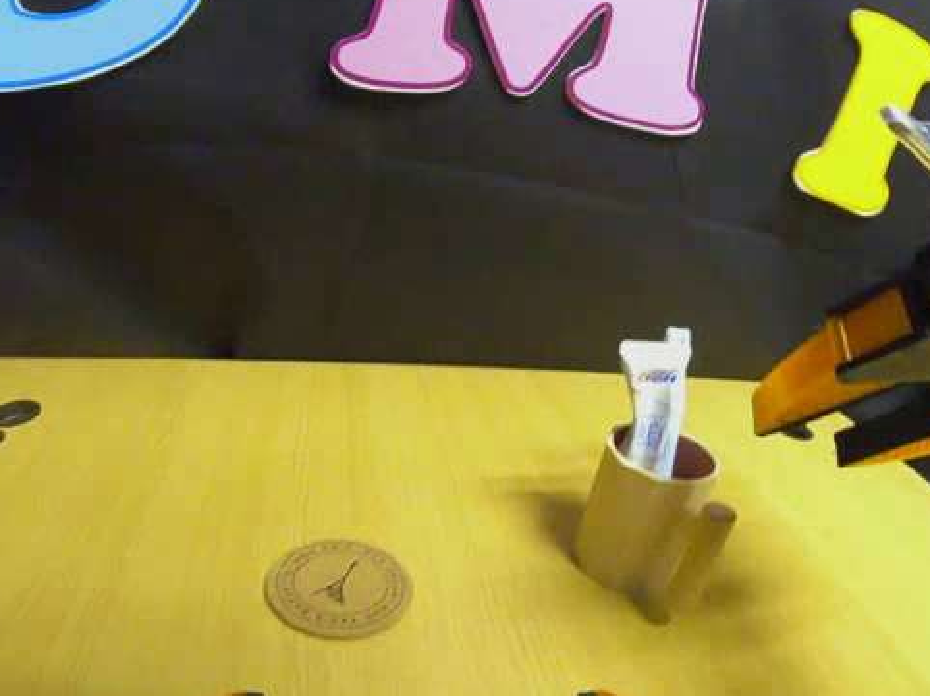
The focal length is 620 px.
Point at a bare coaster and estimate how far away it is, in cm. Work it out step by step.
Position in the image: (338, 585)
Opposite edges: (265, 588), (411, 588)
Size in the image = 411 − 265 = 146 px
True size ≈ 9.1 cm
Depth = focal length × true size / size in the image = 620 × 9.1 / 146 = 38.6 cm
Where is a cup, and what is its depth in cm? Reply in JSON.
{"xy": [641, 519], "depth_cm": 36.2}
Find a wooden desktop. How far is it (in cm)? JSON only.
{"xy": [8, 629], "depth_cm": 28.5}
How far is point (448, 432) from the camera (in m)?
0.55
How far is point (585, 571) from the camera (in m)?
0.40
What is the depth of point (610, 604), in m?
0.37
